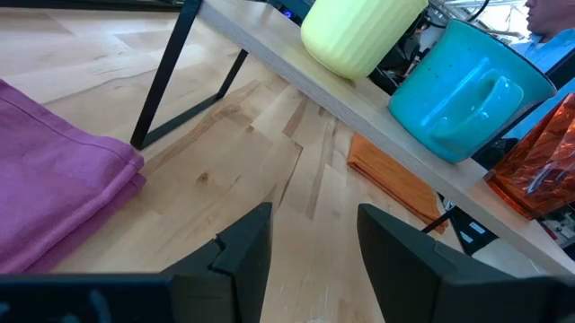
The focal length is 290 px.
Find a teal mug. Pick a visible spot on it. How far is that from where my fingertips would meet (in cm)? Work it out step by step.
Where the fingertips would meet: pixel (317, 215), depth ~ 11.0 cm
Teal mug: pixel (473, 85), depth ~ 27.5 cm
Forward = object depth - fingertip depth = 27.5 - 11.0 = 16.5 cm
Right of the fingertips ~ 16.5 cm
Down from the fingertips ~ -9.4 cm
Straight-line distance = sqrt(forward**2 + right**2 + down**2) = sqrt(16.5**2 + 16.5**2 + (-9.4)**2) = 25.2 cm
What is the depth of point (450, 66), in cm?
29.0
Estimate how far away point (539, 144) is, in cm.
32.8
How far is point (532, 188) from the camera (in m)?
0.339
